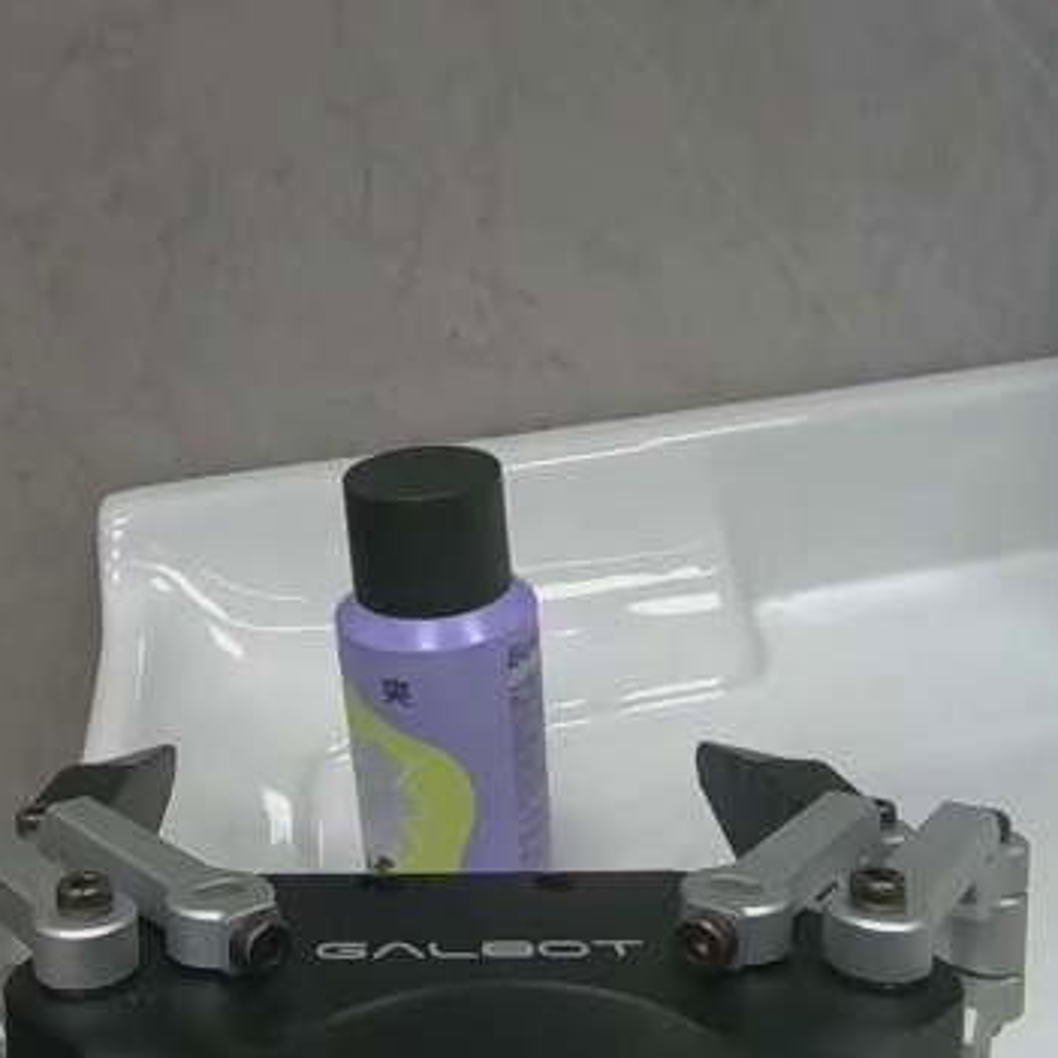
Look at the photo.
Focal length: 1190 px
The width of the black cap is 3.1 cm.
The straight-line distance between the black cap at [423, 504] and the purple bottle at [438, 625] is 2.5 cm.
